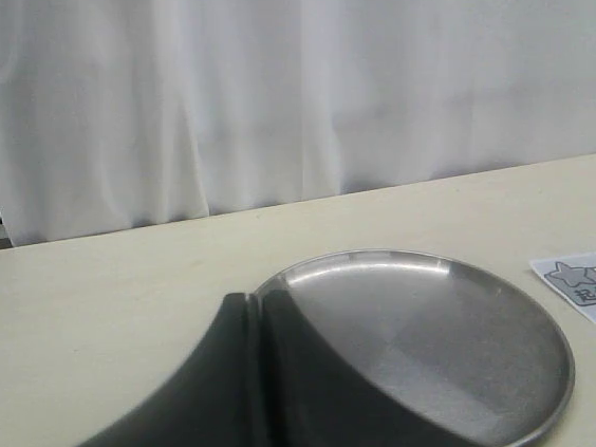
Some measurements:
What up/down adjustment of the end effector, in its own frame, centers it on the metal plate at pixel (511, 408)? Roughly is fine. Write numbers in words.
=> Seventeen centimetres down.
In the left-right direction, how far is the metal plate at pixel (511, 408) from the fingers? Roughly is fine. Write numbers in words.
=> Seventeen centimetres to the right.
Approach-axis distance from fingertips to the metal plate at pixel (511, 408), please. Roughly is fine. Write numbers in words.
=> Eighteen centimetres.
